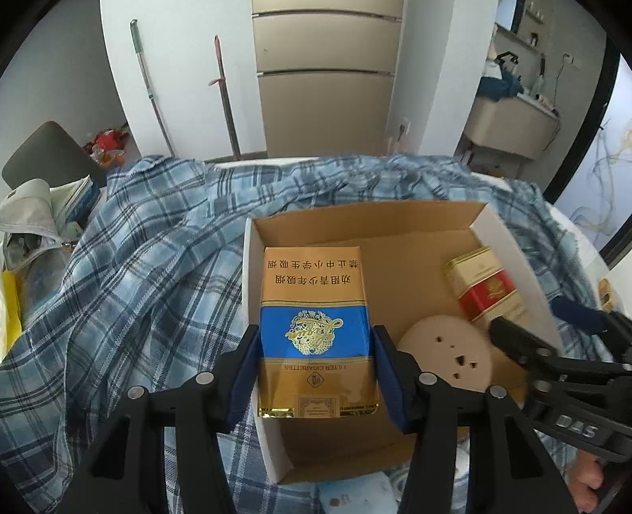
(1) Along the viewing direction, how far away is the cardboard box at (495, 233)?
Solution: 207mm
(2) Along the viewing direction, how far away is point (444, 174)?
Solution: 280mm
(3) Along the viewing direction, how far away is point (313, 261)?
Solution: 125mm
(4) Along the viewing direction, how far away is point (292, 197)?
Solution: 249mm
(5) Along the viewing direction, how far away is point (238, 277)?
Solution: 201mm
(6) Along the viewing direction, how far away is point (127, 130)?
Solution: 2128mm
